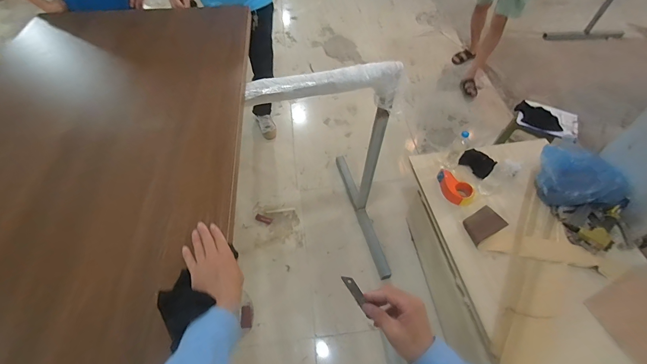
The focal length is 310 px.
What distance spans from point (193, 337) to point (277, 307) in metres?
1.118

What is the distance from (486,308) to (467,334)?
5.16 inches

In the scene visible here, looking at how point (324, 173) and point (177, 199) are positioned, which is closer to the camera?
point (177, 199)

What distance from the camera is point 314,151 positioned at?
2.103 metres

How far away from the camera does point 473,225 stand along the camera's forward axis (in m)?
1.324

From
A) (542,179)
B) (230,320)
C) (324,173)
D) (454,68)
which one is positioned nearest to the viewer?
(230,320)

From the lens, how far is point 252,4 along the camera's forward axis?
1.471m

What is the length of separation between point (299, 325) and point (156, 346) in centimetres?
105.4

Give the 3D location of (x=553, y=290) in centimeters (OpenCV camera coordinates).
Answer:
(87.1, 41.0, 117.0)

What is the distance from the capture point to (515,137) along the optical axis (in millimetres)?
2134

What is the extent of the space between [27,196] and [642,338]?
1.909 metres

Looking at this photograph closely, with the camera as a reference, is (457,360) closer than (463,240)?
Yes

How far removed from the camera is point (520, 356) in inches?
41.22

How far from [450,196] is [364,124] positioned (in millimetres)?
930

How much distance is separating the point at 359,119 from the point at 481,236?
1196mm

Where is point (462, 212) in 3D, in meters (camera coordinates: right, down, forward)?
(0.623, 0.135, 1.386)

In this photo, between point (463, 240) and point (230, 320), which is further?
point (463, 240)

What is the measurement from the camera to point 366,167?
143.9 centimetres

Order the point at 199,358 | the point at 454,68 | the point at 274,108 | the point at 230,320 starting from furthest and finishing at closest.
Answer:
the point at 454,68, the point at 274,108, the point at 230,320, the point at 199,358

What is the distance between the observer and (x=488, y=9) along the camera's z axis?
2.255m

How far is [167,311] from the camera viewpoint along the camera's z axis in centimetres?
49.9

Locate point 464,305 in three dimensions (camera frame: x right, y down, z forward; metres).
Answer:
(0.541, 0.476, 1.188)

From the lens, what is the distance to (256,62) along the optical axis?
1715mm
